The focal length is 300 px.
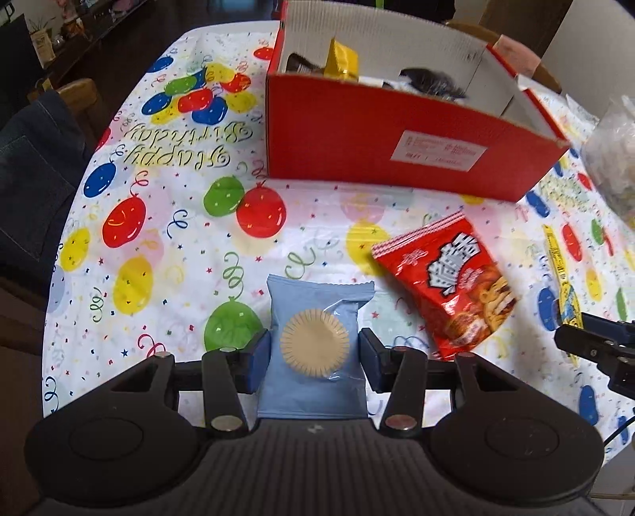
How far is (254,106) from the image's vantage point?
0.992ft

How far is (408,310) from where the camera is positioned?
222 millimetres

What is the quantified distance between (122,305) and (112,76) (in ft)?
7.68

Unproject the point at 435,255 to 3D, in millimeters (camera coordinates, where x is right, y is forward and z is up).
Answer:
(94, 217, 7)

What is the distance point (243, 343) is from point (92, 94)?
1.688 feet

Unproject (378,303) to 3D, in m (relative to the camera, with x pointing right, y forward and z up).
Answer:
(0.049, 0.222, -0.029)

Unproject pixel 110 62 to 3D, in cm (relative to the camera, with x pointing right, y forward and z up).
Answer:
(-168.3, 157.2, 166.1)

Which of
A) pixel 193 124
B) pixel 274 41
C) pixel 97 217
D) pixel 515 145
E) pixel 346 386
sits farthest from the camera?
pixel 274 41

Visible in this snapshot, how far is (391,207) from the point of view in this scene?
0.26 m

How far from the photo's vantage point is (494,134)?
0.628ft

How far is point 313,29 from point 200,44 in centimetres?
20.1

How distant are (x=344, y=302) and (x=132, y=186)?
23.3 cm

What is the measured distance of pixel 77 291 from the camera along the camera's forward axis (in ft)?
0.65

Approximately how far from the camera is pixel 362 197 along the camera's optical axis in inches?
10.24

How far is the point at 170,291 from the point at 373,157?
195mm

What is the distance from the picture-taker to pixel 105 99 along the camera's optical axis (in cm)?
135.8

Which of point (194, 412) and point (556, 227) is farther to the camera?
point (556, 227)

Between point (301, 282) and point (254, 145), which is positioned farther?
point (254, 145)

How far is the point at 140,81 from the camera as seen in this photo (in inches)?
12.63

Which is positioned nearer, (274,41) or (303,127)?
(303,127)

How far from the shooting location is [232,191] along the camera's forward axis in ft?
0.82

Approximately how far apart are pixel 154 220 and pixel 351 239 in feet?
0.56

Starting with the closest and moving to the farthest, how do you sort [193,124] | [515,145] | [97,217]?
[515,145] → [97,217] → [193,124]
